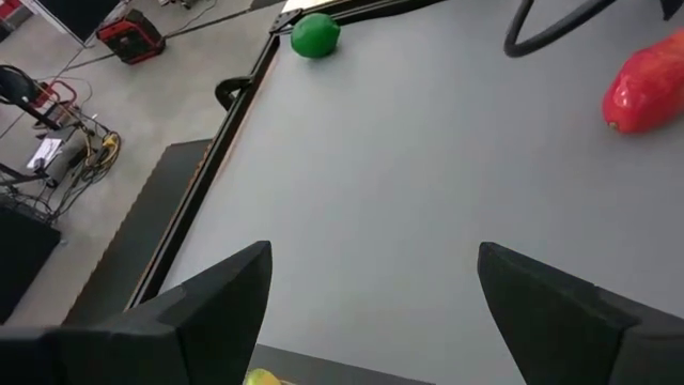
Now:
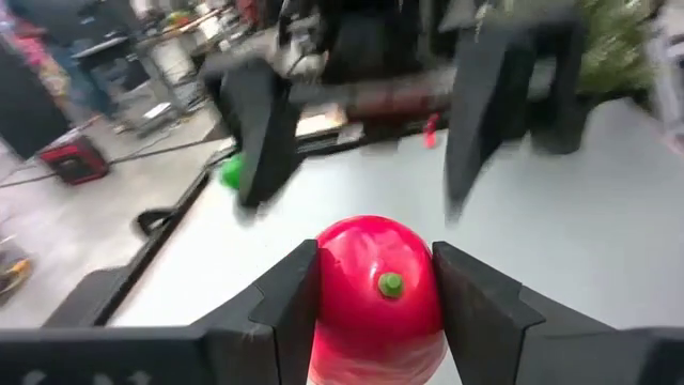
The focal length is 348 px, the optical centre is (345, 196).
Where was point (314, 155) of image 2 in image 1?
[387, 15]
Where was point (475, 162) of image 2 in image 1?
moved
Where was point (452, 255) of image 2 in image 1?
on the gripper
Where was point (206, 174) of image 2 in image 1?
[275, 40]
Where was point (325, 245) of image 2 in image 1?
moved
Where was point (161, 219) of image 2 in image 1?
[238, 90]
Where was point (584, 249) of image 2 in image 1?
out of view
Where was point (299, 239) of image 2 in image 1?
[379, 104]
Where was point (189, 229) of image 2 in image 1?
[268, 98]
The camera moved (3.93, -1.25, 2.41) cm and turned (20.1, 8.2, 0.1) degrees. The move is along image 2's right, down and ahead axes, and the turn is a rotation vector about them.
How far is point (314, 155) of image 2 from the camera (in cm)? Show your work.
Same point in image 1: (387, 15)
Lens distortion: small
With the camera's turn undone = (387, 15) rotated by (-20.1, -8.2, -0.1) degrees = (335, 152)
Shift in x = 335 - 314 = 21 px
Pixels from centre = 335 - 345 = -10 px
Depth = (focal length · move right - pixels from centre · move ahead) / shift = (348 · 3.93 - (-10) · 2.41) / 21 = (1367.64 - (-24.1)) / 21 = 1391.74 / 21 = 66.3 cm
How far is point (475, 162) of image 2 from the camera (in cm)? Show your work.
Same point in image 1: it moved, so can't triangulate
Depth ≈ 11.3 cm
